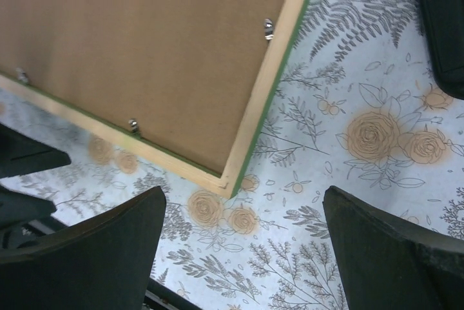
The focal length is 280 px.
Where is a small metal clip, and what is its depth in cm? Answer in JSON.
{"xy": [269, 27], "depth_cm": 23.8}
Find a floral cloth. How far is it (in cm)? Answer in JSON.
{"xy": [366, 132], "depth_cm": 23.4}
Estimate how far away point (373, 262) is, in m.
0.091
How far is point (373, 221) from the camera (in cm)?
9.3
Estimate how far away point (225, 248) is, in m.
0.285
